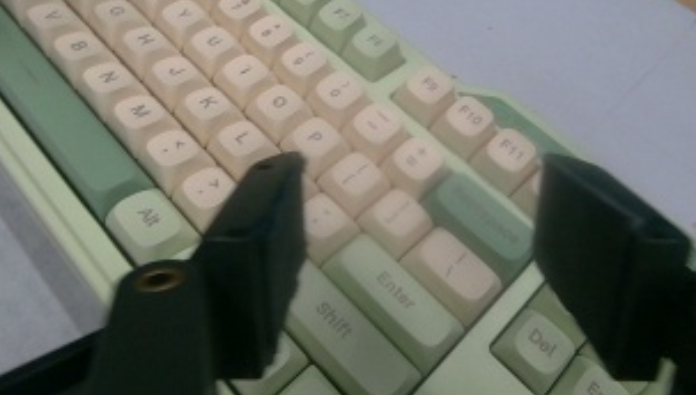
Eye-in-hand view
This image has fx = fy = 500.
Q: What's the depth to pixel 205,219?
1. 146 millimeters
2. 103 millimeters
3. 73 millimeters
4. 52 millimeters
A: 1
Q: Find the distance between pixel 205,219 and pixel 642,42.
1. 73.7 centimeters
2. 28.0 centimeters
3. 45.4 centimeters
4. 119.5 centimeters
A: 2
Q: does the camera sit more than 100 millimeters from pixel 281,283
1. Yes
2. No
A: 2
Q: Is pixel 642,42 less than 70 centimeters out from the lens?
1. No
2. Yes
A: 2
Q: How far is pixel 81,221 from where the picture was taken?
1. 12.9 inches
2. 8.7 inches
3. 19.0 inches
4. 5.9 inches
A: 4
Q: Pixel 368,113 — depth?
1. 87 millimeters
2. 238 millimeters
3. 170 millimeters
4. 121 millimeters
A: 3
